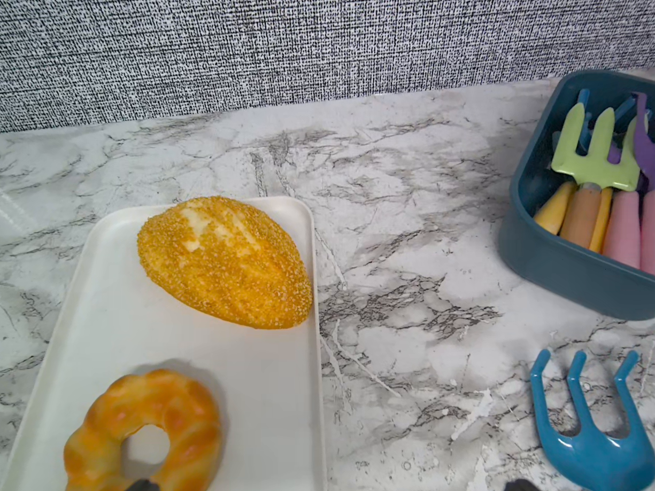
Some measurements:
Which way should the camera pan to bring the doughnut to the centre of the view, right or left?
left
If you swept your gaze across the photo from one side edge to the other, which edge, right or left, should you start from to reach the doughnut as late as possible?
right
